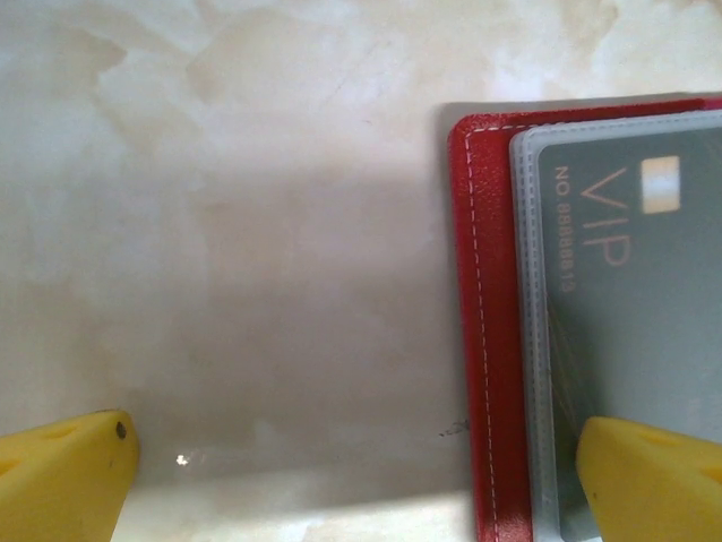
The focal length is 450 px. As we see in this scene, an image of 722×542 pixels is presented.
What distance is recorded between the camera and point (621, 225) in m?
0.092

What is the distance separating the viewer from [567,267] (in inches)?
3.60

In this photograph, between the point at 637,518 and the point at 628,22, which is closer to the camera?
the point at 637,518

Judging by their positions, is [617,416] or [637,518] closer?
[637,518]

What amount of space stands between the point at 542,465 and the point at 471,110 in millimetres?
78

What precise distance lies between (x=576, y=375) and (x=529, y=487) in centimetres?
2.8

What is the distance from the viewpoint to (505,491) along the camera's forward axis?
0.100 m

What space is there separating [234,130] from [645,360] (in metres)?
0.100

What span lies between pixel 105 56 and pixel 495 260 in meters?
0.087

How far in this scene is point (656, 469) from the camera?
7.2 cm

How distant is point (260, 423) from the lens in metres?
0.097

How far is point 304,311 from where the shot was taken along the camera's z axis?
0.096 meters

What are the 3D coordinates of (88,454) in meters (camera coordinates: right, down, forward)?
(-0.048, 0.033, 0.077)

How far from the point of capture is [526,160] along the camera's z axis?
88 millimetres

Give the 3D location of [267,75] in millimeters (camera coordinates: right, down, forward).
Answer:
(-19, -39, 89)

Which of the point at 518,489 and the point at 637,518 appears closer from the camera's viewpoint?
the point at 637,518

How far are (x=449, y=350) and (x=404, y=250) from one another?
0.082ft

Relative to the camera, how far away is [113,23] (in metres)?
0.084

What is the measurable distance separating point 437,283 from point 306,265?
0.029m

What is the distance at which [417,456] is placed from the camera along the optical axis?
4.06 inches

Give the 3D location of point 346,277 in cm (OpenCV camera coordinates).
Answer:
(-0.3, 0.1, 9.6)
